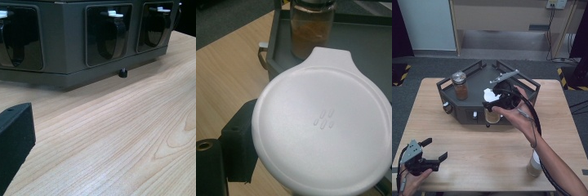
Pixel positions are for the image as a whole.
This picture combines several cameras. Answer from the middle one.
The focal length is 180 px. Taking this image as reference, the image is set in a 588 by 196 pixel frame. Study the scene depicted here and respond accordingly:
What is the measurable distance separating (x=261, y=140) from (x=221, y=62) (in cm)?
48.9

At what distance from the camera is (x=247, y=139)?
0.076 m

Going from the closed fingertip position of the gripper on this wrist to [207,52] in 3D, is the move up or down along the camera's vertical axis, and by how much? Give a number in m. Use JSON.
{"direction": "up", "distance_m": 0.139}

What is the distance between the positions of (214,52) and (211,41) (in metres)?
1.018

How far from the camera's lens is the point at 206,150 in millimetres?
67

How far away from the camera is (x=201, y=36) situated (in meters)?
1.436

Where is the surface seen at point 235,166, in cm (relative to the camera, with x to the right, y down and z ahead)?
(-2.4, 2.9, 7.5)

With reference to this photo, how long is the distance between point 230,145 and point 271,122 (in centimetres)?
1.9

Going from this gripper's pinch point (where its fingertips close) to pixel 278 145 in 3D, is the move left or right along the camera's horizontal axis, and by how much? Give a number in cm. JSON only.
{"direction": "left", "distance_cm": 2.0}

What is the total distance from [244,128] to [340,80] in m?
0.051

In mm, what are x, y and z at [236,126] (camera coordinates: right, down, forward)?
(-24, 12, 76)

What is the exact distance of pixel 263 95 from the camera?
3.37 inches

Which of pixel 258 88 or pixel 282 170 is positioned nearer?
pixel 282 170

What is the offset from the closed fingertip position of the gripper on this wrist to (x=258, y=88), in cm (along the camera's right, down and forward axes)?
(-10.5, -3.1, 35.3)

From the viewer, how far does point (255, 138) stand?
0.078m

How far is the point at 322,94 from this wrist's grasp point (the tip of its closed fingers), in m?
0.027

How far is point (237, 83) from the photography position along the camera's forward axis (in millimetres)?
475

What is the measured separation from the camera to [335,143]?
76mm

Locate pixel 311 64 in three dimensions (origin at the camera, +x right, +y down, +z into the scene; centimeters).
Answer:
(1.0, -1.8, 9.7)

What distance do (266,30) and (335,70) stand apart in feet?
1.740

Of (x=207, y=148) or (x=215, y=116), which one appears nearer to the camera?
(x=207, y=148)

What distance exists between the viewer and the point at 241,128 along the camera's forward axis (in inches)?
2.92

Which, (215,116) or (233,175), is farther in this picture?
(215,116)

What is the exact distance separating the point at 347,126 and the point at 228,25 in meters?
1.643

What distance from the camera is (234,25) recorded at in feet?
4.903
